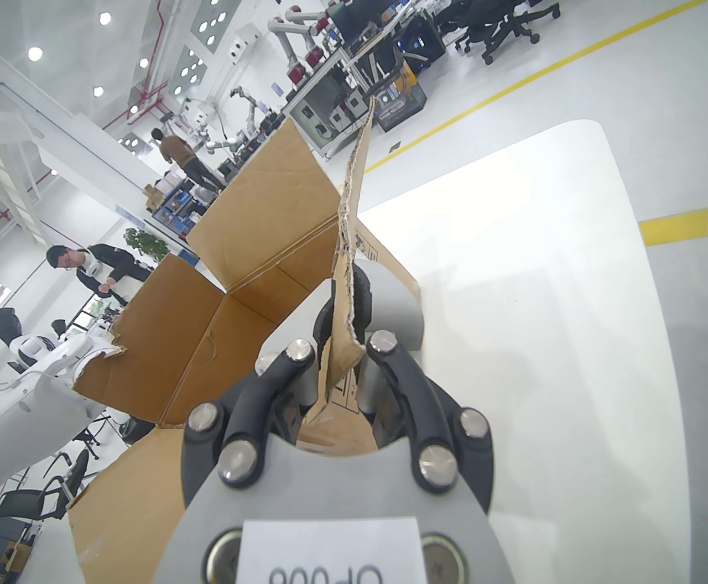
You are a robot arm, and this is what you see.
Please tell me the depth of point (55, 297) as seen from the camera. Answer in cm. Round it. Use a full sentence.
The estimated depth of point (55, 297) from the camera is 515cm.

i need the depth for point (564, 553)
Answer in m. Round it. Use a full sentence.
Point (564, 553) sits 0.15m from the camera.

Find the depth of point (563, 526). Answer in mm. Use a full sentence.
Point (563, 526) has a depth from the camera of 162mm.

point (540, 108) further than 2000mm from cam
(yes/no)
No.

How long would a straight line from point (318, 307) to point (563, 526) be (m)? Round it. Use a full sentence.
distance from point (318, 307) to point (563, 526) is roughly 0.23m

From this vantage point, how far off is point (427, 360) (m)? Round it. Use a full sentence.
In camera coordinates, point (427, 360) has a depth of 0.31m.

